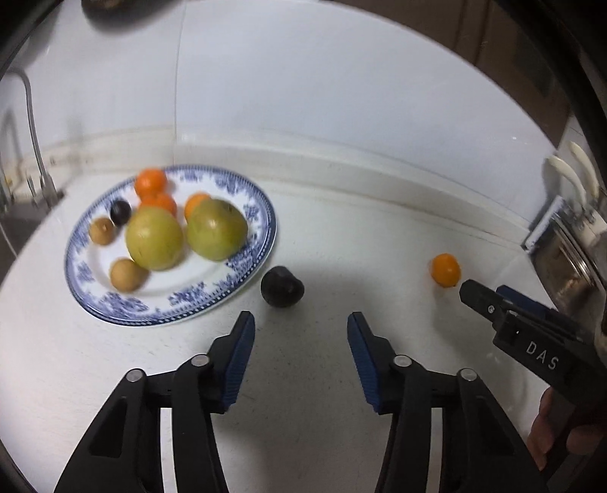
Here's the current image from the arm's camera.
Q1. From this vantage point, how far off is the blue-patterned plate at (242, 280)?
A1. approx. 16.3cm

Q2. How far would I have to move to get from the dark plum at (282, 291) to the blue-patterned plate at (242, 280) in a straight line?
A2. approx. 3.0cm

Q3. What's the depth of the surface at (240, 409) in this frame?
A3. approx. 11.4cm

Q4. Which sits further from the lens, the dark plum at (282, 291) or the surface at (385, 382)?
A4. the dark plum at (282, 291)

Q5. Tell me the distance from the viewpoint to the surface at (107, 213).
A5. approx. 19.0cm

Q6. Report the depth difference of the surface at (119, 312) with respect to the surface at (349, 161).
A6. approx. -15.9cm

